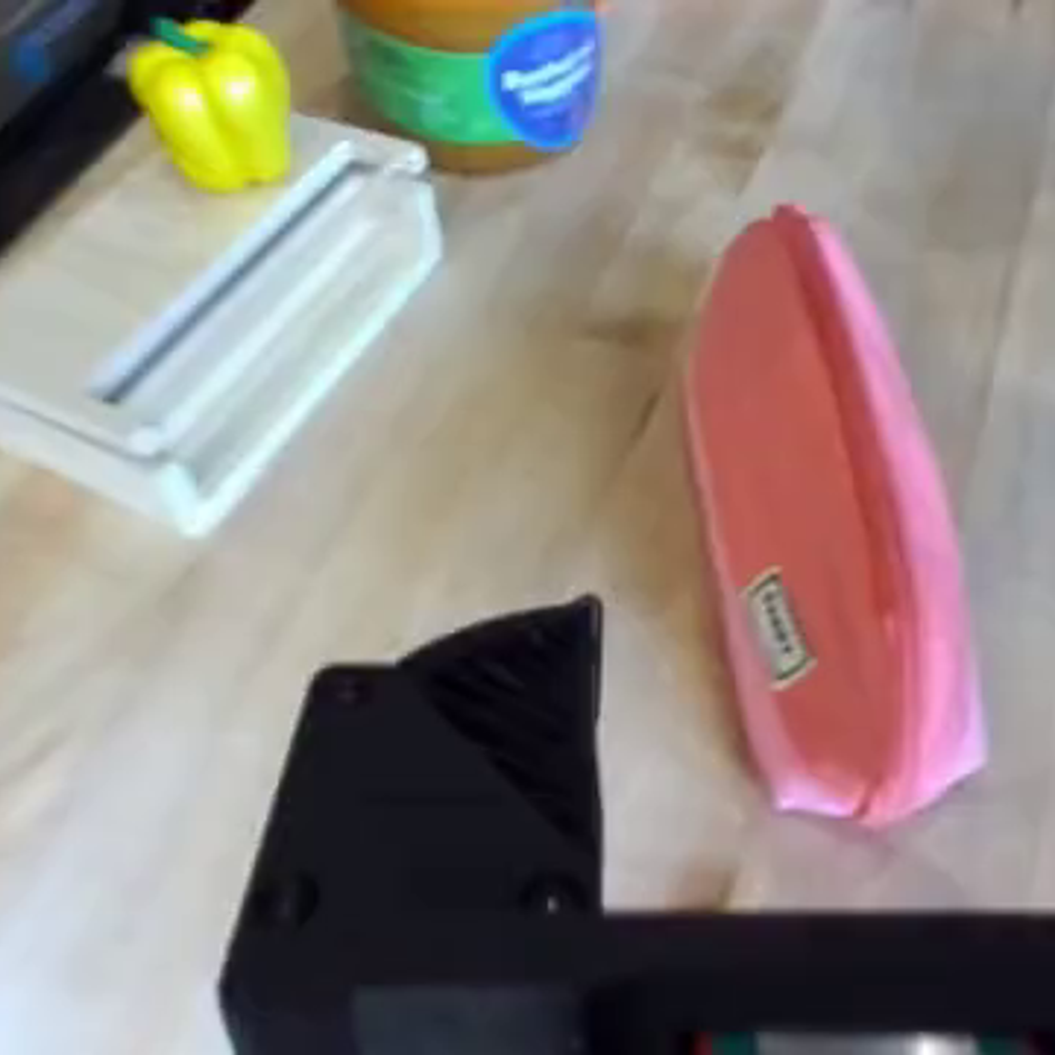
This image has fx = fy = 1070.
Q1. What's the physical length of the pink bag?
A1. 19.9 cm

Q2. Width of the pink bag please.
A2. 8.0 cm

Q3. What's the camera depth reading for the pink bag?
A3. 31.8 cm

